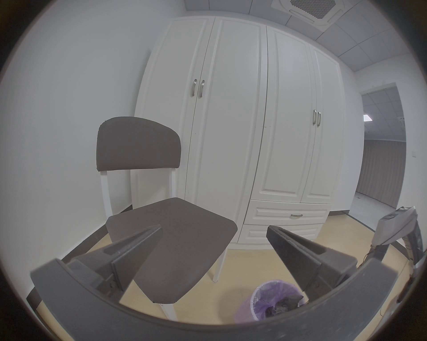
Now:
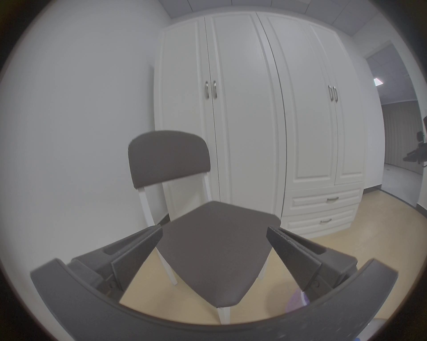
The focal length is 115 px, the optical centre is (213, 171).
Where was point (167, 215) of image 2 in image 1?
[130, 206]
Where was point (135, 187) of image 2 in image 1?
[98, 170]
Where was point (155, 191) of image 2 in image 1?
[122, 180]
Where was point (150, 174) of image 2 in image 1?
[115, 158]
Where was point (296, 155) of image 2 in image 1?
[266, 168]
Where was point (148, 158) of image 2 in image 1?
[117, 142]
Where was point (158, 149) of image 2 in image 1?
[128, 135]
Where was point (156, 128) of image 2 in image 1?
[134, 116]
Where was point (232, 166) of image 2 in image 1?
[202, 167]
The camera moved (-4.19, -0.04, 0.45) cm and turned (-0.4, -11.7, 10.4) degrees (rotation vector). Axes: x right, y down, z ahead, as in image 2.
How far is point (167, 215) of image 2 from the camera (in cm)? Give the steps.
Match in image 1: (130, 206)
Lens distortion: too large to triangulate
Depth by eye ≈ 110.4 cm
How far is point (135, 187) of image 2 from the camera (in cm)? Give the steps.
Match in image 1: (98, 170)
Lens distortion: too large to triangulate
Depth by eye ≈ 35.0 cm
